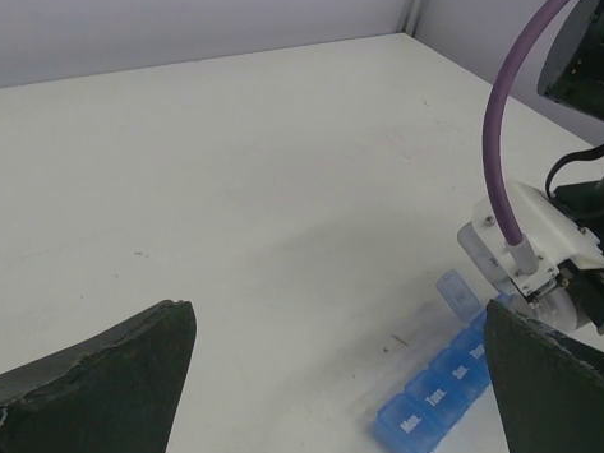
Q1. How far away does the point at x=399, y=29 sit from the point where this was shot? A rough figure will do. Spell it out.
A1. ninety centimetres

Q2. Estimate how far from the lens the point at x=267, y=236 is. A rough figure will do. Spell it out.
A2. forty-four centimetres

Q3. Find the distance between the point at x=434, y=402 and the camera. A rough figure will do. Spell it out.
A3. thirty-one centimetres

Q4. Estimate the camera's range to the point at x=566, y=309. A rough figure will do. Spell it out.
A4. twenty-eight centimetres

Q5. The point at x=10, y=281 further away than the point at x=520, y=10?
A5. nope

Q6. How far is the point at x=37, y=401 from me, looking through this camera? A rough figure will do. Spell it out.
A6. eight centimetres

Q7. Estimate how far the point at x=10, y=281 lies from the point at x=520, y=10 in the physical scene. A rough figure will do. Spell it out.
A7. seventy-six centimetres

